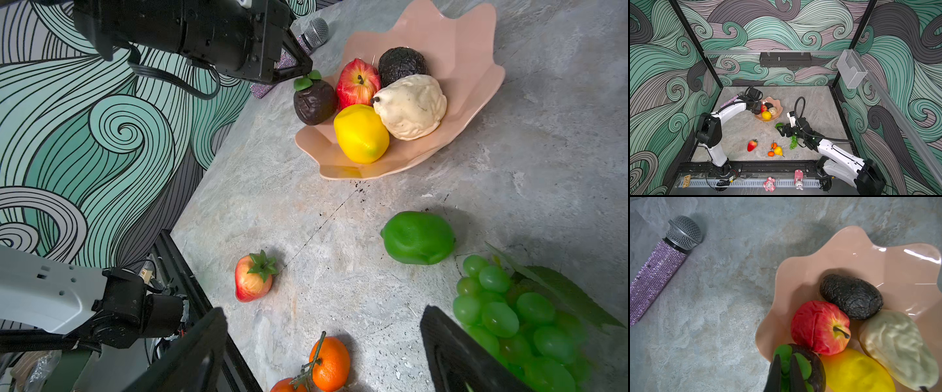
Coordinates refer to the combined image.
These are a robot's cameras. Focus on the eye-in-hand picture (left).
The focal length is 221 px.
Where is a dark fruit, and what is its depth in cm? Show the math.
Position in the image: (314, 101)
Opposite edges: (296, 114), (335, 91)
Size in pixels = √((335 - 296)² + (114 - 91)²) = 45 px
Actual size ≈ 6.0 cm
Distance from the camera = focal length × actual size / size in pixels = 221 × 6.0 / 45 = 29.5 cm
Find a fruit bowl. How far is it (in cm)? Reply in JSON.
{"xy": [468, 50], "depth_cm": 25.0}
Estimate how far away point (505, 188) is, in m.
0.214
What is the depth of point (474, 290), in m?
0.168
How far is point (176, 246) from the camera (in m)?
0.554
